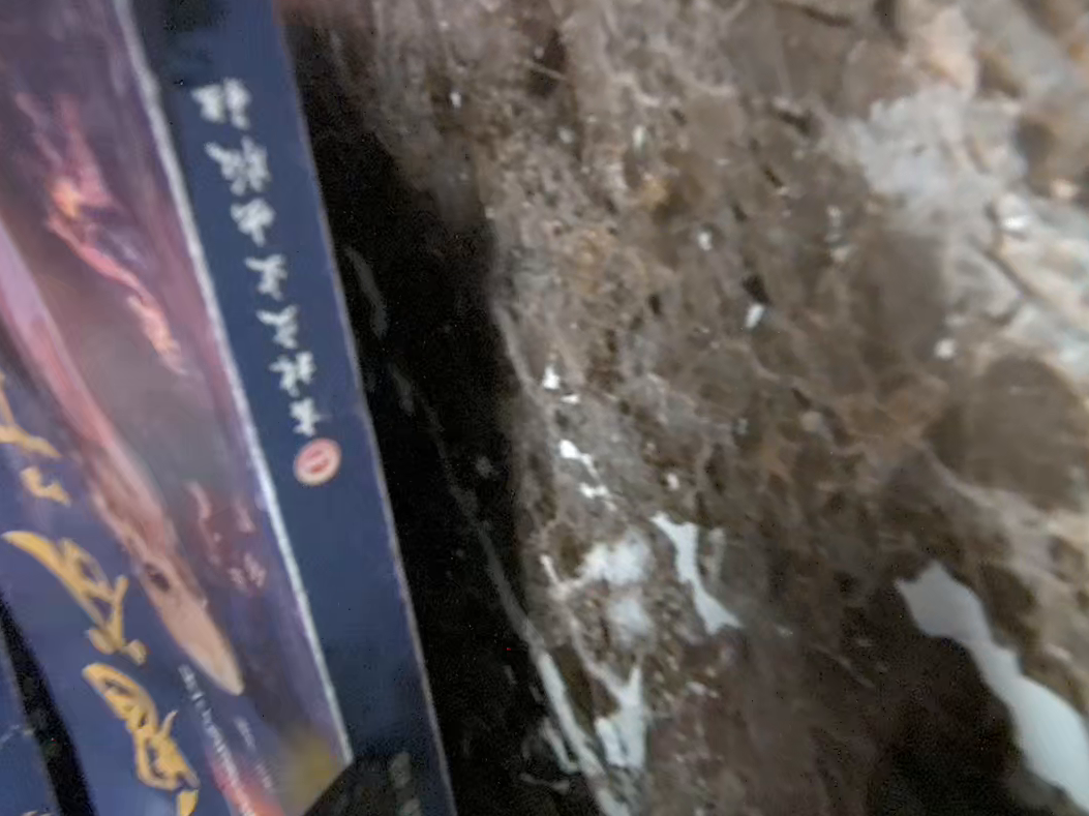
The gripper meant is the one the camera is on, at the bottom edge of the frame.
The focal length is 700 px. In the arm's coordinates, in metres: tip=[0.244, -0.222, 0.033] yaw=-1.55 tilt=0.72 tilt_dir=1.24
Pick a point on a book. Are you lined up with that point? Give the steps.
Book: at (60, 132)
Going straight down, the gripper lands at: (709, 708)
Gap right in the picture ≈ -0.039 m
Gap up in the picture ≈ 0.080 m
Picture right, in the arm's axes = (cos(yaw), sin(yaw)) = (cos(-1.55), sin(-1.55)) = (0.021, -1.000)
Picture up, in the arm's axes = (-sin(yaw), cos(yaw)) = (1.000, 0.021)
Move = gap right × picture right + gap up × picture up = -0.039 × (0.021, -1.000) + 0.080 × (1.000, 0.021) = (0.079, 0.041) m
Target = tip + move = (0.244, -0.222) + (0.079, 0.041) = (0.323, -0.181) m
Length of the move = √(0.079² + 0.041²) = 0.089 m
Lined up (within 0.02 m)? 0.089 ≥ 0.02, so no
